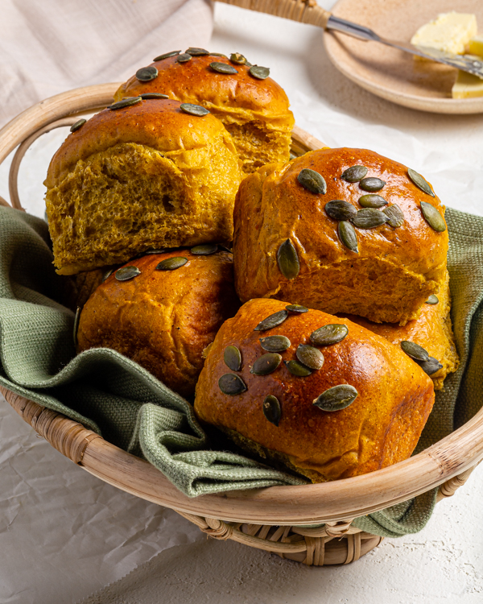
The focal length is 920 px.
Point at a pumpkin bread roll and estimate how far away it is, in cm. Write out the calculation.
Pixel: (312, 390)
Edge pixels: (206, 360), (423, 424)
Apparent size = √((423 - 206)² + (424 - 360)²) = 226 px
True size ≈ 6.5 cm
Depth = focal length · true size / apparent size = 920 · 6.5 / 226 = 26.5 cm
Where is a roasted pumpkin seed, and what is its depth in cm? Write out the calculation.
Pixel: (336, 398)
Edge pixels: (315, 405), (357, 390)
Apparent size = √((357 - 315)² + (405 - 390)²) = 45 px
True size ≈ 1.2 cm
Depth = focal length · true size / apparent size = 920 · 1.2 / 45 = 24.5 cm
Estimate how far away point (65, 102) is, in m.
0.379
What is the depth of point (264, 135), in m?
0.338
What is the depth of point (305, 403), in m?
0.260
